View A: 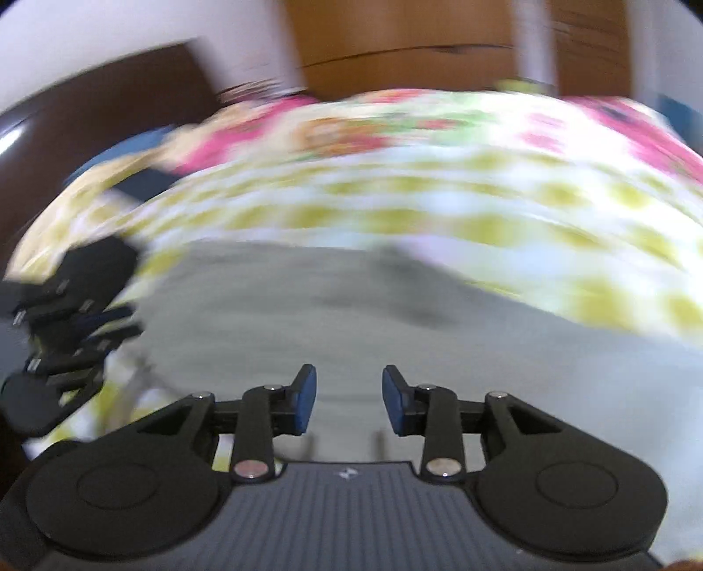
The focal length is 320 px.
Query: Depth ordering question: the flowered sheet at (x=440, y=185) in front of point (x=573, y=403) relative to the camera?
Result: No.
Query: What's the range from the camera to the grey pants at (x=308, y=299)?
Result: 30.7 cm.
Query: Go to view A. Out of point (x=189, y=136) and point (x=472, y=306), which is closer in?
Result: Point (x=472, y=306).
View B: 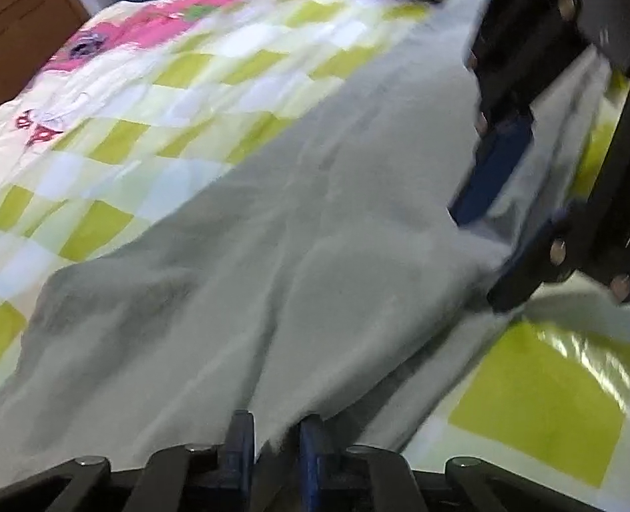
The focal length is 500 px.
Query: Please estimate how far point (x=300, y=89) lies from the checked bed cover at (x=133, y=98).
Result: 24.0 cm.
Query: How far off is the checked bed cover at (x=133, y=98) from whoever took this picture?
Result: 50.9 cm.
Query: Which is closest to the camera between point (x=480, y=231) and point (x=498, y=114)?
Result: Point (x=498, y=114).
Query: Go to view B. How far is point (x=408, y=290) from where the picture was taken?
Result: 18.3 cm.
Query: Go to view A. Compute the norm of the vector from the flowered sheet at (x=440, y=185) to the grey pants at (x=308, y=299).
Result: 26.9 cm.
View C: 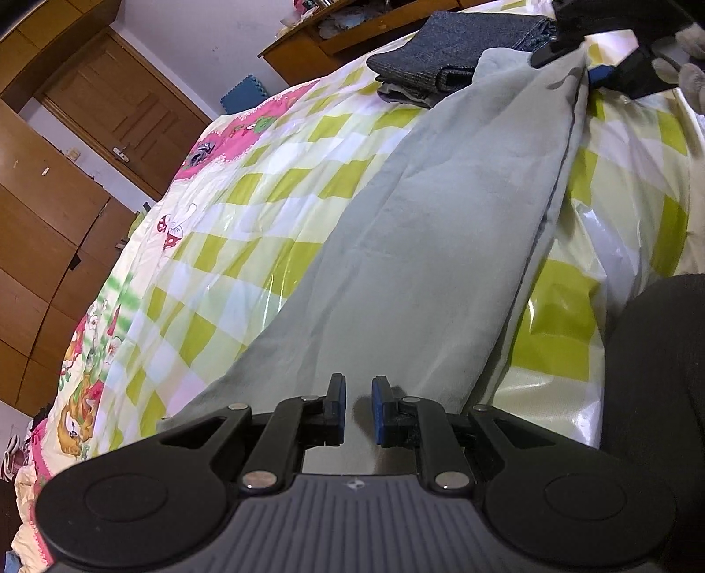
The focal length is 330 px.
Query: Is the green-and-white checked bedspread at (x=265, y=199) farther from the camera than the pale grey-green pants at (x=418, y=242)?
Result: Yes.
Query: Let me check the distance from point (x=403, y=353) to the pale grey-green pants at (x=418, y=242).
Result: 6.5 cm.
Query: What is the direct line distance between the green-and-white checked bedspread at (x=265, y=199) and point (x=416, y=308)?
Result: 30.7 cm.
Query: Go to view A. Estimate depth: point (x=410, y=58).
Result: 171.3 cm.
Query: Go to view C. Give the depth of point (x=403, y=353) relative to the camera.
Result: 16.5 cm.
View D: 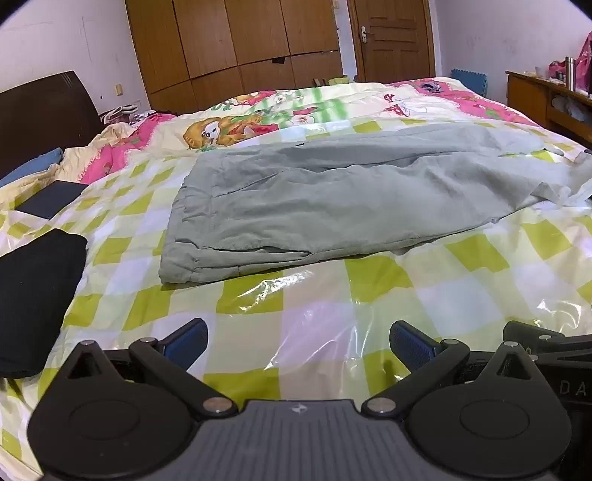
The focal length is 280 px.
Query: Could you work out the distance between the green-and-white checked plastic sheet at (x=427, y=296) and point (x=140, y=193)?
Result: 50.5 cm.
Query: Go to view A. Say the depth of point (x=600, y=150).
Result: 43.9 cm.
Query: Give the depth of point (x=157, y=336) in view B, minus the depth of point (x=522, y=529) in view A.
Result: 19.0 cm.
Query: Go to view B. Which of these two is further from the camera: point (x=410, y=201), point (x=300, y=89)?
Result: Point (x=300, y=89).
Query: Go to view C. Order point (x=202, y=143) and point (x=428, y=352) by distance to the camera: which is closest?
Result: Point (x=428, y=352).
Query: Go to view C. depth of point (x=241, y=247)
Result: 37.3 cm.
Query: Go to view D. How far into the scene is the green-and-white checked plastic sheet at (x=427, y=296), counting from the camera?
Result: 19.3 cm.
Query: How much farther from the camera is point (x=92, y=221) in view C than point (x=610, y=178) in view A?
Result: 119.6 cm.
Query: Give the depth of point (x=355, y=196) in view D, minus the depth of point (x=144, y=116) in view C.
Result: -162.1 cm.
